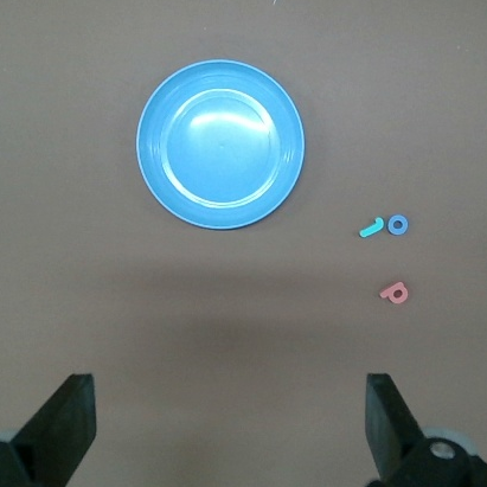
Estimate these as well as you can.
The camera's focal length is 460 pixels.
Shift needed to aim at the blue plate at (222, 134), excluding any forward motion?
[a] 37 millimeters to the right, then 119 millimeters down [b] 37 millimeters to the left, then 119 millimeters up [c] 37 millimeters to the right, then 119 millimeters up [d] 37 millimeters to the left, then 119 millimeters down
[b] 37 millimeters to the left, then 119 millimeters up
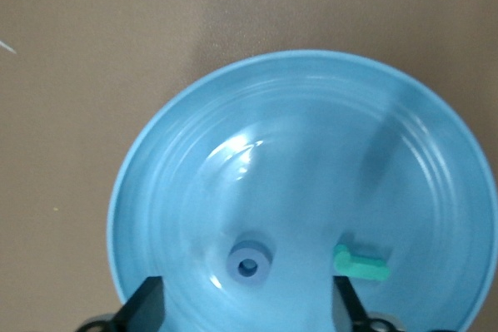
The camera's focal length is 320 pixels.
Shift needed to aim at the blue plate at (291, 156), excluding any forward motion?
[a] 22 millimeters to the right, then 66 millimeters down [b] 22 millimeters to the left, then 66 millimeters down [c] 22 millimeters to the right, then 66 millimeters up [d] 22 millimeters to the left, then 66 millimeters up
[c] 22 millimeters to the right, then 66 millimeters up
